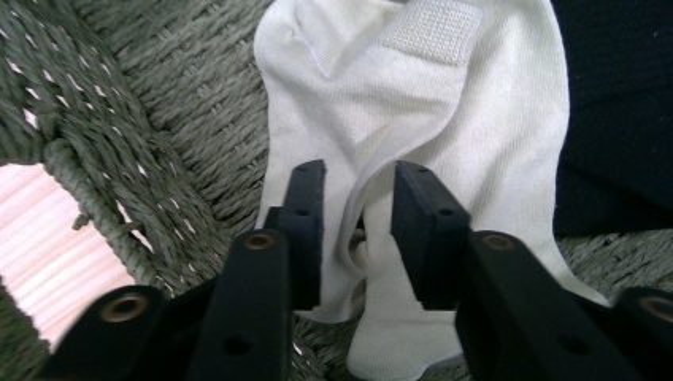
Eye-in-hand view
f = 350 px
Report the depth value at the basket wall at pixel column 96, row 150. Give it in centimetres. 10.8 centimetres
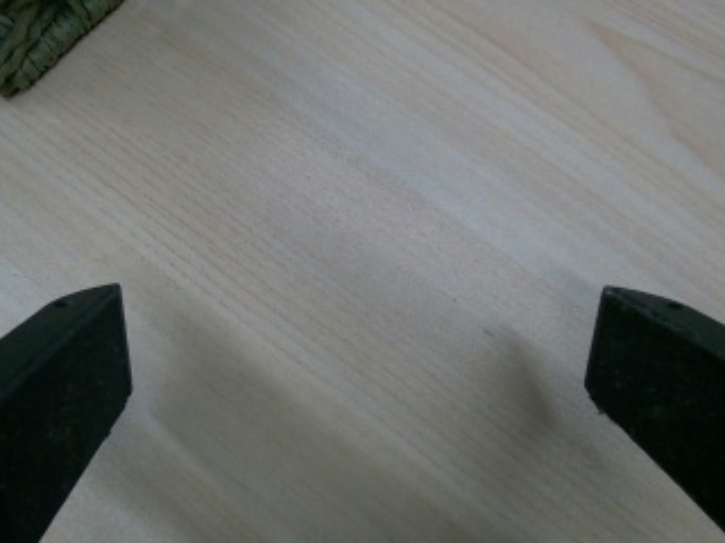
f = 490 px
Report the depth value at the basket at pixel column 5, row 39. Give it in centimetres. 10.8 centimetres
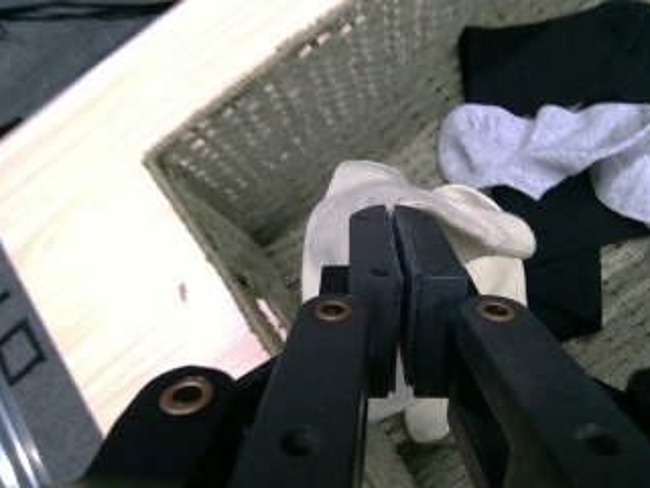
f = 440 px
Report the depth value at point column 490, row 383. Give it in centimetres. 6.3 centimetres
